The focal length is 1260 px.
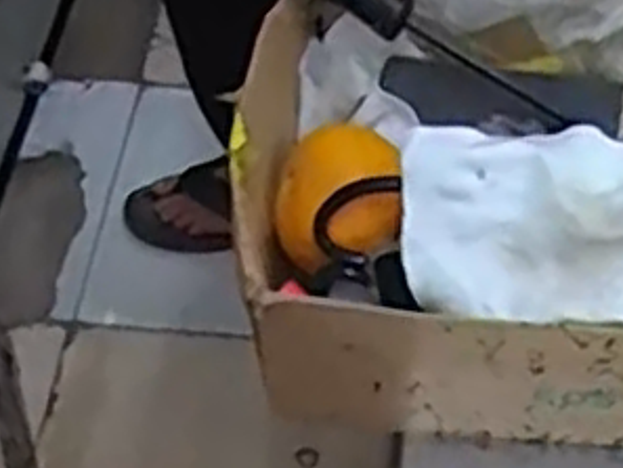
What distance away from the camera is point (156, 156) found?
1547 mm

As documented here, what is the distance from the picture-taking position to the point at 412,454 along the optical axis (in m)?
0.567

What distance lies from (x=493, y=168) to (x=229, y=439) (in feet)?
2.804

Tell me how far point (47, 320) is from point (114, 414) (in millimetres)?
155

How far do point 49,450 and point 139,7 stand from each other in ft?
2.499

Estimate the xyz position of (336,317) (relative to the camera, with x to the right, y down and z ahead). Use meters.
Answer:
(0.010, 0.032, 0.488)

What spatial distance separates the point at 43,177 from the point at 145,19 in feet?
1.357

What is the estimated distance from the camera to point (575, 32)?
56.1 cm

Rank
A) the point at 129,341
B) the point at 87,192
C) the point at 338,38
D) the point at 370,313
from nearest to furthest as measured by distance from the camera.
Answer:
1. the point at 370,313
2. the point at 338,38
3. the point at 129,341
4. the point at 87,192

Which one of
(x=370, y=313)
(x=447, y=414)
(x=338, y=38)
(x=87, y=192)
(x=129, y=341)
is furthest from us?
(x=87, y=192)

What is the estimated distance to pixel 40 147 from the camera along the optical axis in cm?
162.3

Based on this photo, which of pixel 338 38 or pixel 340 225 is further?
pixel 338 38

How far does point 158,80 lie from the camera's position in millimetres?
1615

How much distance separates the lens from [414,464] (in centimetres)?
56.4

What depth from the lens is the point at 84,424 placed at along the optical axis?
1.364 meters

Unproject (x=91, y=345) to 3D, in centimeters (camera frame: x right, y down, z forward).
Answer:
(-24.4, 12.4, 142.2)

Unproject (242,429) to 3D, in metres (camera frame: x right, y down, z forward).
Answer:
(-0.072, 0.204, 1.330)

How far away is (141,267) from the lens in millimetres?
1535

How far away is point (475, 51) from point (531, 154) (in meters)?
0.097

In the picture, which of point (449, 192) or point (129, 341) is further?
point (129, 341)

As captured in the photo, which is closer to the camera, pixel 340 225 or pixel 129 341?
pixel 340 225

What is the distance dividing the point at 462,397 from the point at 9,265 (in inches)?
41.91

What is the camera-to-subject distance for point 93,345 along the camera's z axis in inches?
56.00
